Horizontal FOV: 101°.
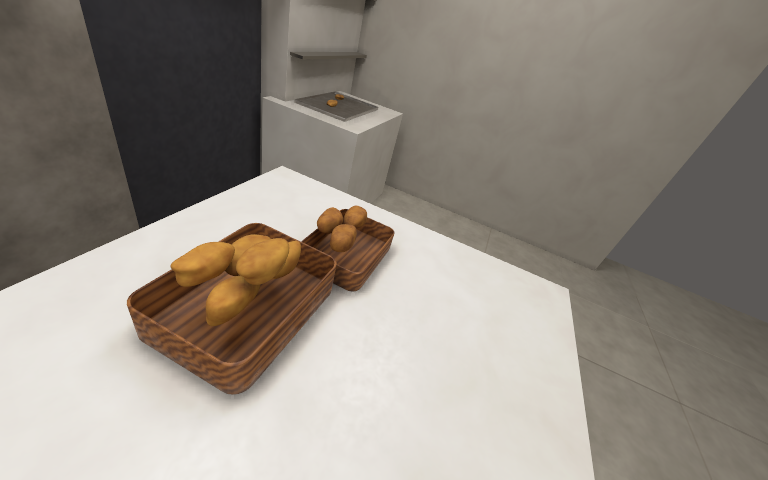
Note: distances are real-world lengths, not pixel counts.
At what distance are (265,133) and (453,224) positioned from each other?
2.162m

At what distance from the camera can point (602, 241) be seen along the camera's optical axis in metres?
3.365

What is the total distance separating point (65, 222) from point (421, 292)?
1.742 m

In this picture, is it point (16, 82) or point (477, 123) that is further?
point (477, 123)

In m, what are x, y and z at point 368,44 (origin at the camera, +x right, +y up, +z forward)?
(-0.163, 2.059, 3.334)

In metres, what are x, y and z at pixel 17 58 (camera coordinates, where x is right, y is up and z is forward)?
(-1.358, 0.673, 1.173)

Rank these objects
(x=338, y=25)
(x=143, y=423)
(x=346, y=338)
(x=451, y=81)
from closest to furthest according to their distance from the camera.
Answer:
1. (x=143, y=423)
2. (x=346, y=338)
3. (x=338, y=25)
4. (x=451, y=81)

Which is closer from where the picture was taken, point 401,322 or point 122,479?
point 122,479

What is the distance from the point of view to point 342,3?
283.6cm

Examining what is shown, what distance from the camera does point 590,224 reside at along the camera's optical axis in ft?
10.929

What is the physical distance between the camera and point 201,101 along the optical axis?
7.354ft

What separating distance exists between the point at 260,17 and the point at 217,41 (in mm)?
456

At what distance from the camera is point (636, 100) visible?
2721 mm

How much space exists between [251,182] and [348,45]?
7.522 feet

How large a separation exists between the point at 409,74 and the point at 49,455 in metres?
3.574

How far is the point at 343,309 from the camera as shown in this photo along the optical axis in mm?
1137

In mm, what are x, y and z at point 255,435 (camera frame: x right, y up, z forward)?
(-311, -473, 766)

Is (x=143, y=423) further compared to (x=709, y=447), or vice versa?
(x=709, y=447)

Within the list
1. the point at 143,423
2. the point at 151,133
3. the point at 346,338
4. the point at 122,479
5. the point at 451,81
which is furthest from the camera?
the point at 451,81

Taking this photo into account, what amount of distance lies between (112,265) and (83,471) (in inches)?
25.03

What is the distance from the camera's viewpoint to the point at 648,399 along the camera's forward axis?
226.9 cm

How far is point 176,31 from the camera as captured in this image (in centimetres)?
189.8

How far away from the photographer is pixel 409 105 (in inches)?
136.51
